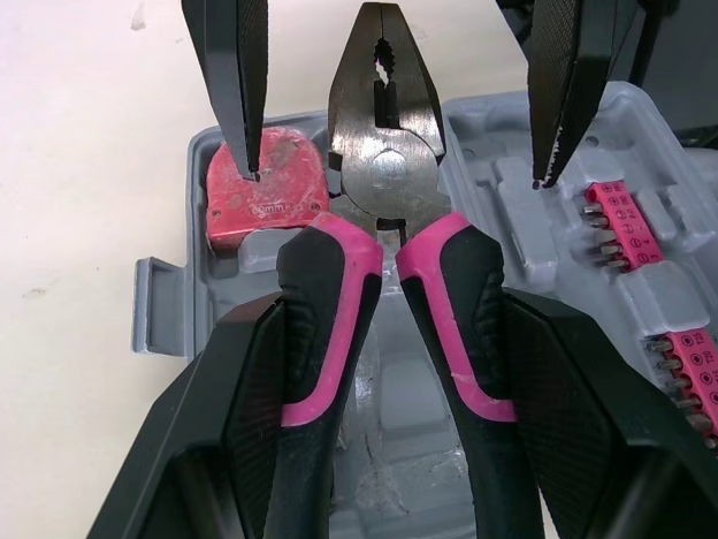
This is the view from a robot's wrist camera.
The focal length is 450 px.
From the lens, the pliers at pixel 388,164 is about 10.4 cm away.
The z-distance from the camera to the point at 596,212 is 21.9 cm.
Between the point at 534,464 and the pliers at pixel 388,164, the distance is 6.7 cm.
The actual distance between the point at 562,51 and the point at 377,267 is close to 6.3 cm.
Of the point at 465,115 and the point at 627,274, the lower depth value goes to the point at 627,274.
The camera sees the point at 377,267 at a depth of 9.5 cm.
